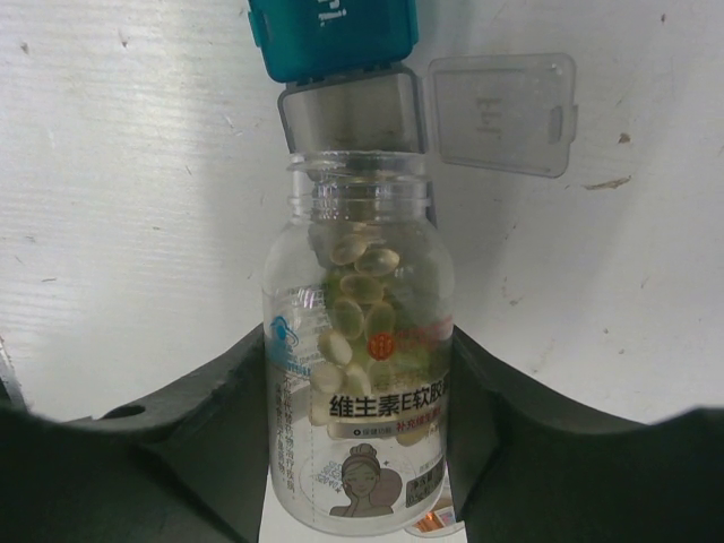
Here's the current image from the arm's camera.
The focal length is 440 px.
the point at [622, 88] camera range: 0.14m.
camera-to-point at [487, 35] distance: 0.13m.
the point at [335, 352] vs the point at [587, 28] closest: The point at [335, 352].
the point at [384, 158] vs the point at [643, 379] nearer: The point at [384, 158].
real distance the point at [487, 35] to the point at [335, 352]: 0.10m.
measured depth of the point at [612, 115]: 0.14m.
Euclidean distance the point at [587, 28] to the point at [384, 158]: 0.08m.
